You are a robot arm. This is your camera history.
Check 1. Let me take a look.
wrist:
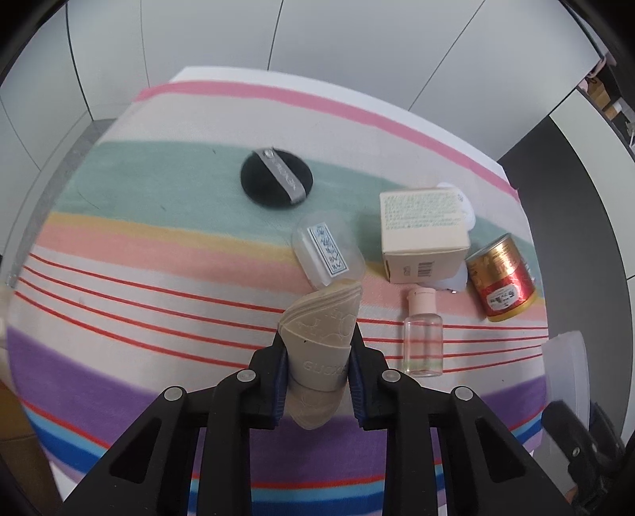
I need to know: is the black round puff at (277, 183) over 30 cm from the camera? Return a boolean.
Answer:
false
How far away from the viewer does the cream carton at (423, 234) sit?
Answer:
approx. 11.9 cm
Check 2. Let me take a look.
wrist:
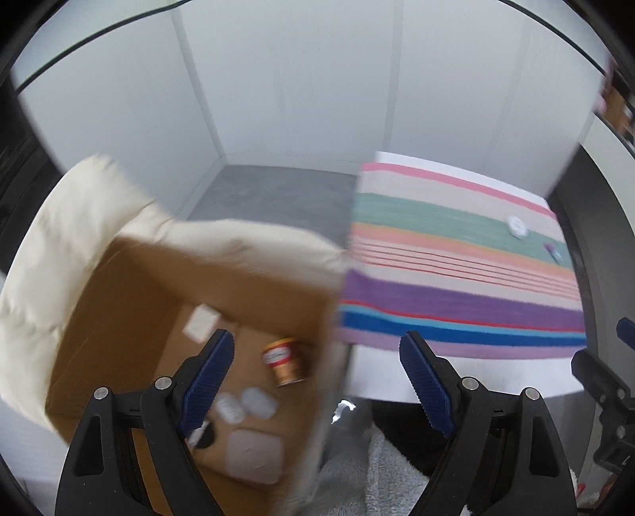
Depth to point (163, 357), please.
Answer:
approx. 35.9 cm
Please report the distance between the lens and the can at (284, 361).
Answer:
approx. 31.5 cm
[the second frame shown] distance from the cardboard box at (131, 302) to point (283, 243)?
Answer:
approx. 24.8 cm
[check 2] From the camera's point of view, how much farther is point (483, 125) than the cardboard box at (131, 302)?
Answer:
approx. 40.1 cm
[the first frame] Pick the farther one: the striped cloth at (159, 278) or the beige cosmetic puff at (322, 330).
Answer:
the striped cloth
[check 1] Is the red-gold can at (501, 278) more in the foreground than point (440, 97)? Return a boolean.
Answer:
true
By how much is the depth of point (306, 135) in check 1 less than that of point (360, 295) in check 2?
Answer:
15.6 cm
